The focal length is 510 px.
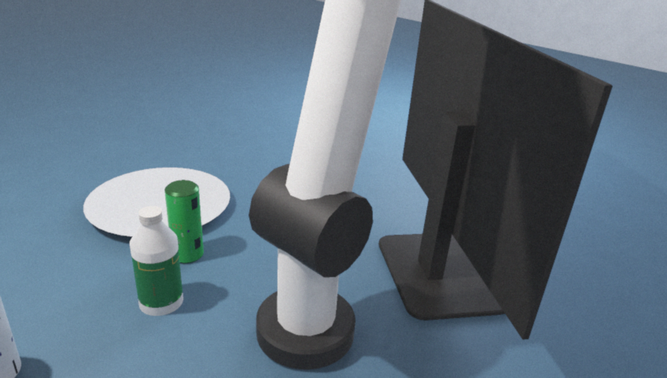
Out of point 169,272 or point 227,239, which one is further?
point 227,239

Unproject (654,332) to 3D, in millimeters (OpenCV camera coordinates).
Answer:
(488, 218, 771)

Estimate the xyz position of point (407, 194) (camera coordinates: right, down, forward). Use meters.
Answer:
(0.162, 0.013, 1.108)

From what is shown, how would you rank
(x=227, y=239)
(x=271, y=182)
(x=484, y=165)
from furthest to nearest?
(x=227, y=239) → (x=484, y=165) → (x=271, y=182)

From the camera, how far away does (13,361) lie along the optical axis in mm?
614

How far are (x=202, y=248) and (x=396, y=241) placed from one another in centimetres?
34.3

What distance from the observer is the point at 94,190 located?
994mm

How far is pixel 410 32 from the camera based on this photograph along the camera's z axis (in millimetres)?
2724

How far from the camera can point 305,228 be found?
1.866 feet

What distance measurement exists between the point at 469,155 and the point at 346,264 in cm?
25.2

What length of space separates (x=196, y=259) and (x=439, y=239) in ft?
1.314

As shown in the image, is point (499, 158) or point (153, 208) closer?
point (499, 158)

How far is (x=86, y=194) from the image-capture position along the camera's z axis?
102.1cm

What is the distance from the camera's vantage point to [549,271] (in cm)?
55.7

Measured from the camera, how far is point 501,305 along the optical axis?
65.1 centimetres

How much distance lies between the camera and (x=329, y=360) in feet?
2.183

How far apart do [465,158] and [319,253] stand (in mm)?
286

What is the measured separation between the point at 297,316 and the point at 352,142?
0.801 feet

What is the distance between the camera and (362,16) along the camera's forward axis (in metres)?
0.523

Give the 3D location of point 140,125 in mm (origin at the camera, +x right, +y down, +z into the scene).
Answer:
(-516, -169, 1355)

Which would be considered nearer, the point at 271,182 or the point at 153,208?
the point at 271,182

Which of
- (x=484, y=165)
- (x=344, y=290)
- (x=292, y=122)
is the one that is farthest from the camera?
(x=292, y=122)

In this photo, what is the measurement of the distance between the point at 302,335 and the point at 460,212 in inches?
11.71
